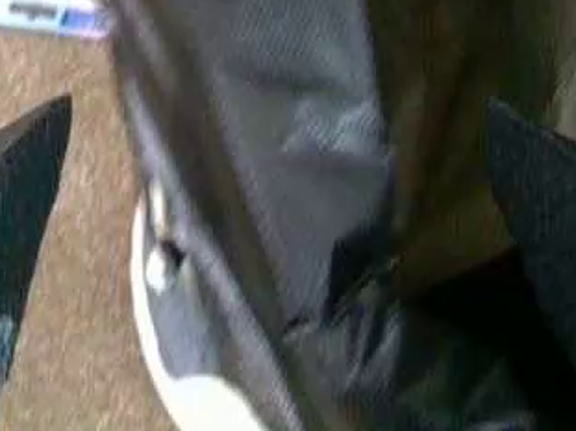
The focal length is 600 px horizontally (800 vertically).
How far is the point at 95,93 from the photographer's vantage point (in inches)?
15.47

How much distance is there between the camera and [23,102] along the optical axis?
0.37m

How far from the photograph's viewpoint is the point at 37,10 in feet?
1.27

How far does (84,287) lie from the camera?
363 mm

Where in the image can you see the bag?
(265, 128)
